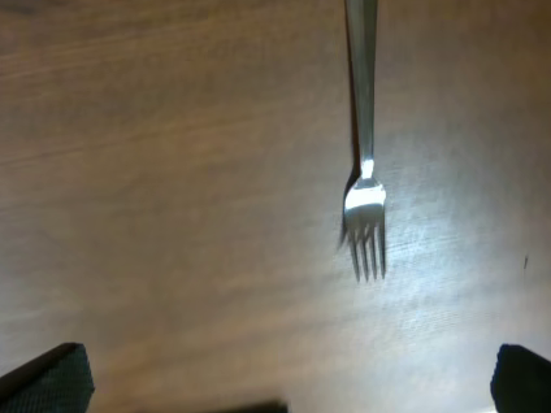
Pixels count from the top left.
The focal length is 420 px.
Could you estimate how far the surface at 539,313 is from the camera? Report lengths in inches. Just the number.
13.0
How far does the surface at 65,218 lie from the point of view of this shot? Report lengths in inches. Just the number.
10.7
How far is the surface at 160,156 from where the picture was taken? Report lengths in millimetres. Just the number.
258
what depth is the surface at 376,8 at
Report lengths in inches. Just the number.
9.0
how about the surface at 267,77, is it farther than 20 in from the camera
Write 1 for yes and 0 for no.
0
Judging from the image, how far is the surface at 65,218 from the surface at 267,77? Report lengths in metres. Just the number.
0.156
